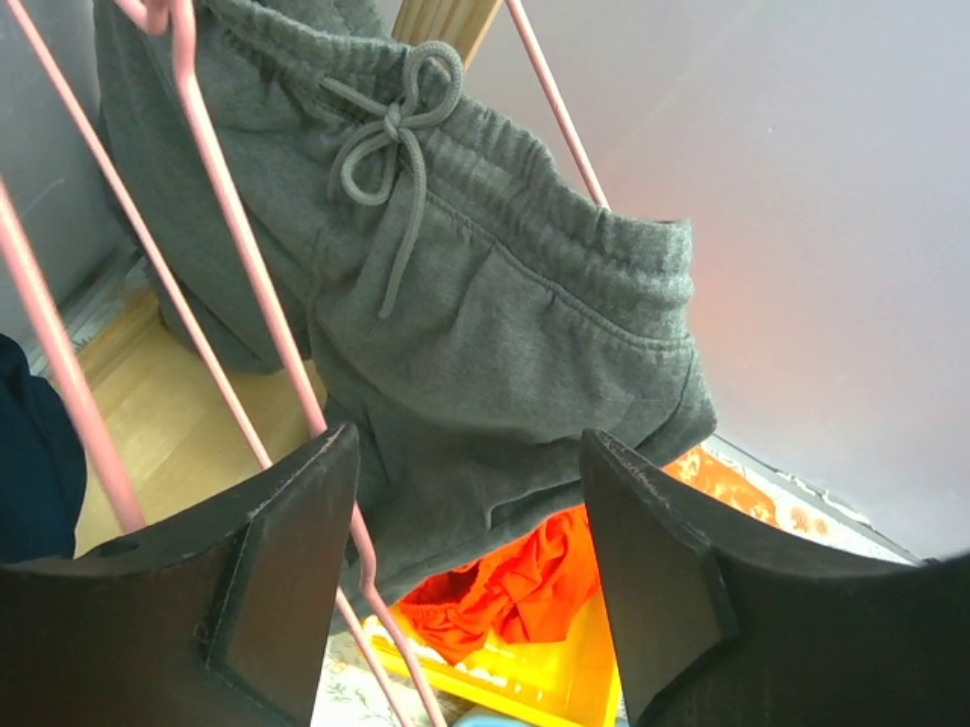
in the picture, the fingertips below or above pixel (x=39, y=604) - Above
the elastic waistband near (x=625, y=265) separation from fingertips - 10.4 centimetres
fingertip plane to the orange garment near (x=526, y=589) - 11.0 centimetres
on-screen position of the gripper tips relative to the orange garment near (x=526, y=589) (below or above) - Above
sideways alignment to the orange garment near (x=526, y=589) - Right by 5.0 centimetres
